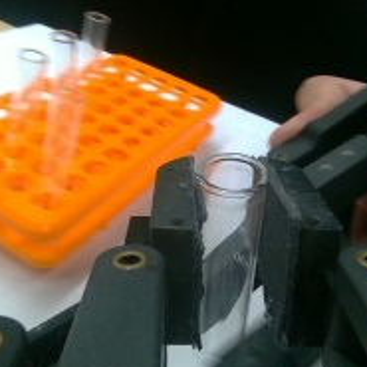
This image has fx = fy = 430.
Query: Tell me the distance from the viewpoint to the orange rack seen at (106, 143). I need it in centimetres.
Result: 30.3 cm.
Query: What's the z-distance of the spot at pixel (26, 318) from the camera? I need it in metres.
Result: 0.236 m.
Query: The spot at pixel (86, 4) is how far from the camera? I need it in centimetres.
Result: 129.9 cm.
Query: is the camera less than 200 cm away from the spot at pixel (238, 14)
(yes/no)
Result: Yes.
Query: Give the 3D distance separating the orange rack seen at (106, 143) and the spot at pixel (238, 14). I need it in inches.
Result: 34.8 in.
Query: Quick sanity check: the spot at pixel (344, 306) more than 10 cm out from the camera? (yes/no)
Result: No.
